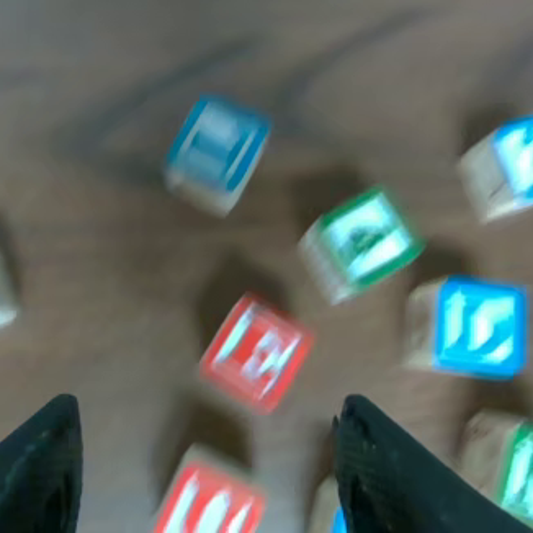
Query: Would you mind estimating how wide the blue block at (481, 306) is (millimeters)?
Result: 32 mm.
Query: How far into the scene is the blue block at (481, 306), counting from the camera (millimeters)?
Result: 192 mm.
